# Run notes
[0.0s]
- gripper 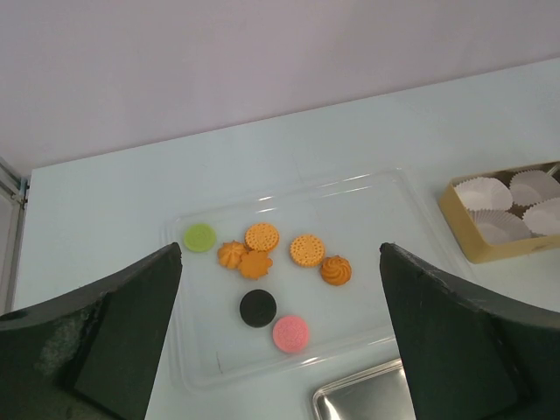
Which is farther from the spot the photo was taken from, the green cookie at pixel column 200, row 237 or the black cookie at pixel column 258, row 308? the green cookie
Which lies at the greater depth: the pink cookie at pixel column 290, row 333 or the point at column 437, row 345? the pink cookie at pixel column 290, row 333
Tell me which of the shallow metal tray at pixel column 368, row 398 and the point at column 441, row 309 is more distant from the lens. the shallow metal tray at pixel column 368, row 398
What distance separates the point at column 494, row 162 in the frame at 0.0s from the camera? 0.568 m
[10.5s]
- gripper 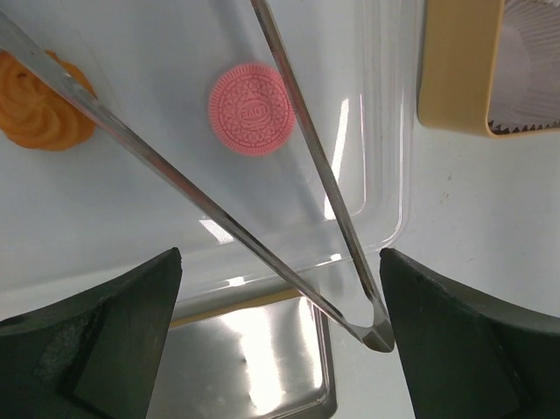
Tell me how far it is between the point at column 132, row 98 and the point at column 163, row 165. 0.035 m
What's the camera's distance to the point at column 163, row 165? 0.175 m
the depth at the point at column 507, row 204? 0.250 m
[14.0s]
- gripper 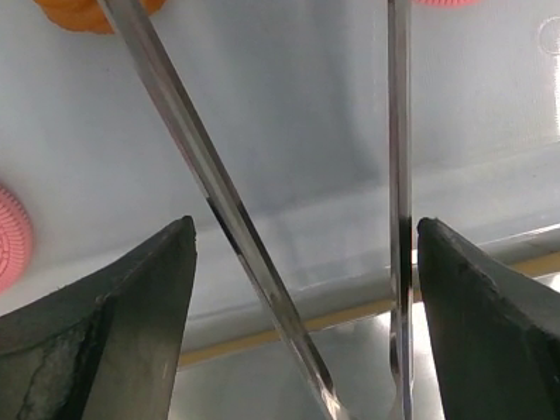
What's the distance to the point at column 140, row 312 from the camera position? 0.106 m
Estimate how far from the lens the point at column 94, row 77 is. 0.160 m
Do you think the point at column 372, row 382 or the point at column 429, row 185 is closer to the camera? the point at column 429, row 185
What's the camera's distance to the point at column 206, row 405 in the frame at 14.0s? 0.212 m
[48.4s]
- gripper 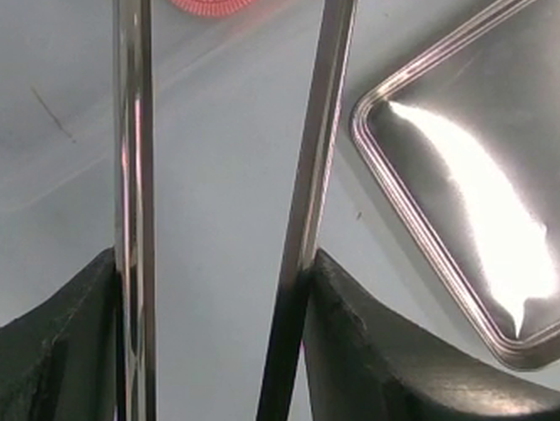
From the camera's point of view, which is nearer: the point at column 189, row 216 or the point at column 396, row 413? the point at column 396, row 413
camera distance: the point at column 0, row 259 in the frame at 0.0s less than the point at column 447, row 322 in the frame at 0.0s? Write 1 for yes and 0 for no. 0
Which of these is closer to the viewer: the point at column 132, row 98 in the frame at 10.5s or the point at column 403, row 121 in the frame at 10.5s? the point at column 132, row 98 in the frame at 10.5s
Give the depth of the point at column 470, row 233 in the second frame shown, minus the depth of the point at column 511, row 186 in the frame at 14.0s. 0.080 m
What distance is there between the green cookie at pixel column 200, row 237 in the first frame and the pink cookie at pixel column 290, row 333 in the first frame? 0.185 m
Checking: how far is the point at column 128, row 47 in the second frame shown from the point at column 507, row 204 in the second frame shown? 0.263 m
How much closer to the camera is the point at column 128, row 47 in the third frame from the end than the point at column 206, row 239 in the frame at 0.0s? 0.333 m
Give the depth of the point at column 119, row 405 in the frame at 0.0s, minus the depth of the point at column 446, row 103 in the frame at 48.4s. -0.141 m
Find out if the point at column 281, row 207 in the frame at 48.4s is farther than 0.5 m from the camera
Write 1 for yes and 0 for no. 0
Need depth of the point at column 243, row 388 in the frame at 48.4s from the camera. 0.270 m
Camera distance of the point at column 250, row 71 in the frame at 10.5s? 0.166 m
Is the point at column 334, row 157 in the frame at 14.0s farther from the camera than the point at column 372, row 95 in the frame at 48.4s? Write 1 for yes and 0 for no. 0
